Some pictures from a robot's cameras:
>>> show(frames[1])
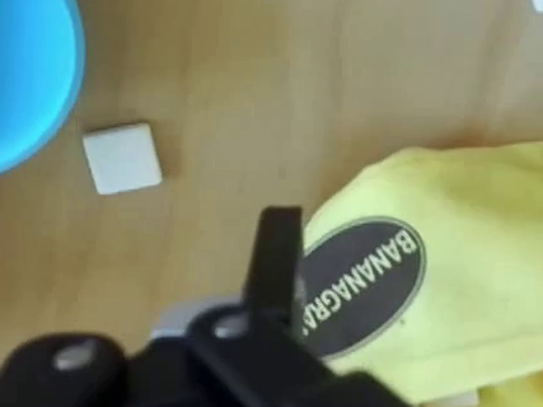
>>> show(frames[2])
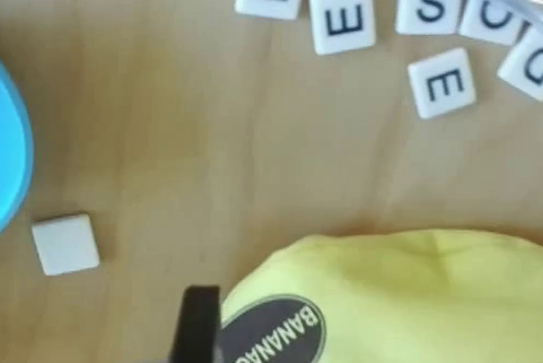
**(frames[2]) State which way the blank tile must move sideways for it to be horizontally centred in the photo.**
right

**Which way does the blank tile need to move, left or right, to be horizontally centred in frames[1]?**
right

